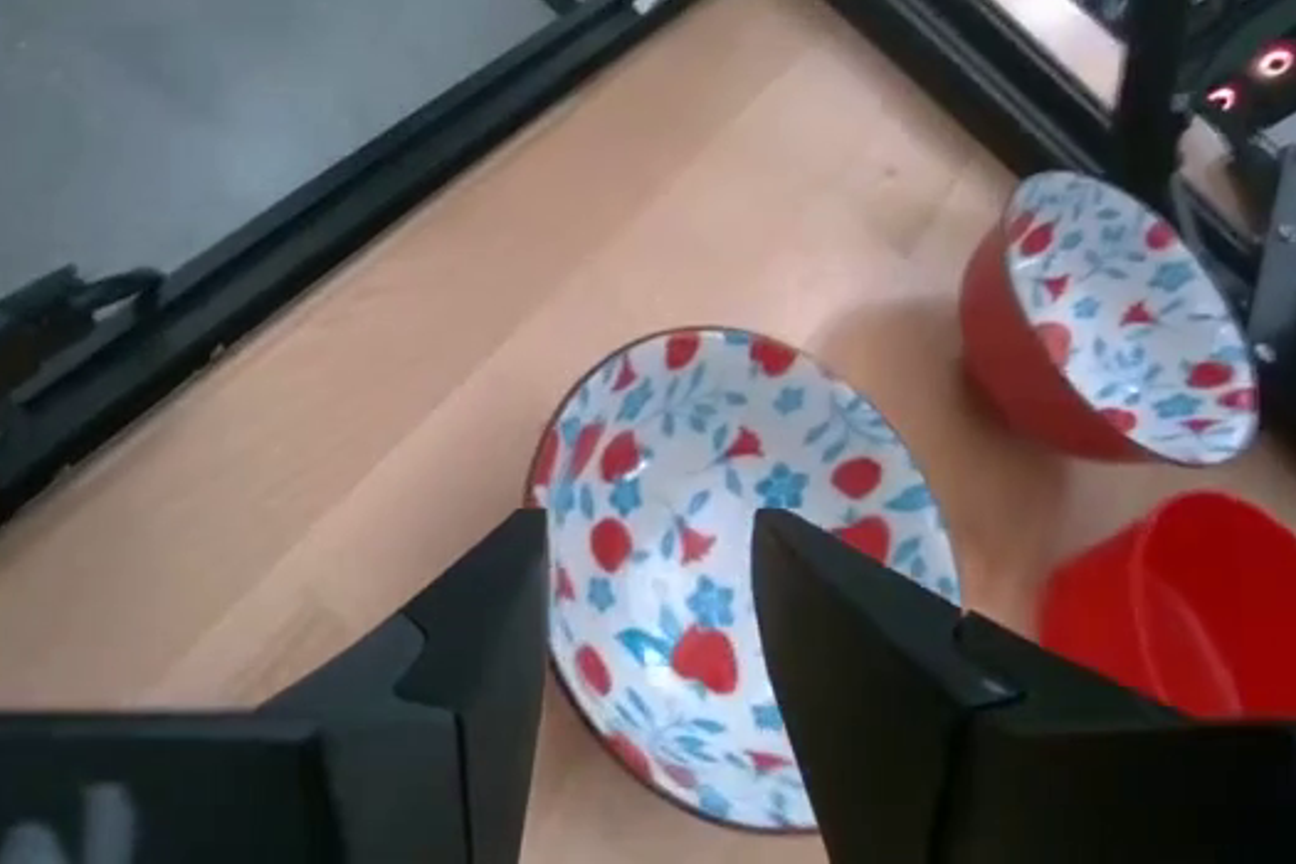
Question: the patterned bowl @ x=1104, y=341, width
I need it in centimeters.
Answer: 12 cm

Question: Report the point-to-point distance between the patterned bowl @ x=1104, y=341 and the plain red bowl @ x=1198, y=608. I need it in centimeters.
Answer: 11 cm

